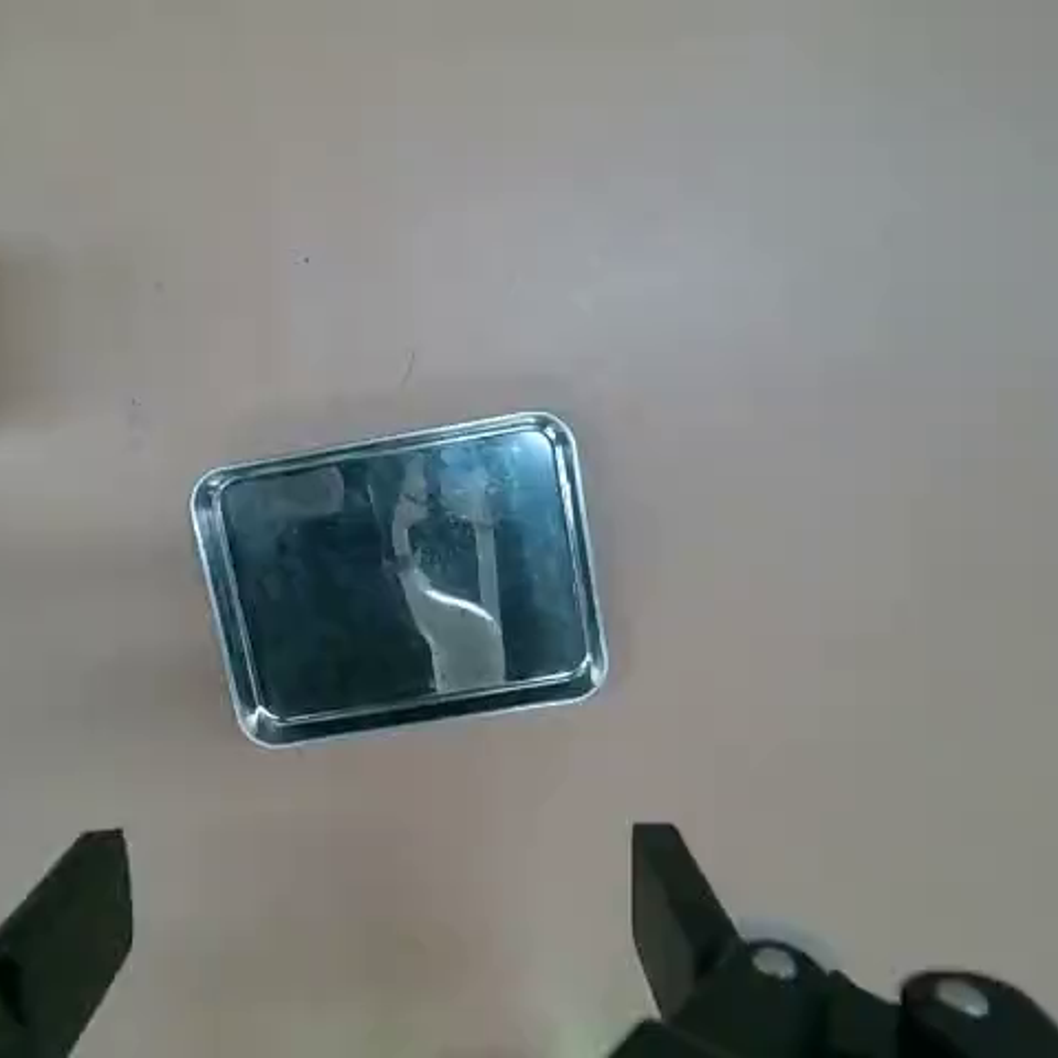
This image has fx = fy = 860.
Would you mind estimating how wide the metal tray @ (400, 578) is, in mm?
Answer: 266 millimetres
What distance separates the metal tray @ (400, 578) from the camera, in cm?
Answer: 59.9 centimetres
